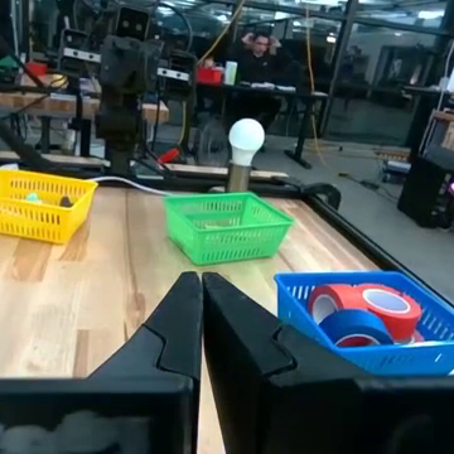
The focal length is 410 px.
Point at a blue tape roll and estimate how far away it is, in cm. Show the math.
Location: (355, 328)
Opposite edges: (322, 328), (386, 328)
Size in pixels = 386 - 322 = 64 px
True size ≈ 5.0 cm
Distance = focal length × true size / size in pixels = 410 × 5.0 / 64 = 32.0 cm
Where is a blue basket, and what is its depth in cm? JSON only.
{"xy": [433, 357], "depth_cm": 33.4}
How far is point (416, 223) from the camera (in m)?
2.95
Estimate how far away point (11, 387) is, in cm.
3.5
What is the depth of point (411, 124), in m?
3.73
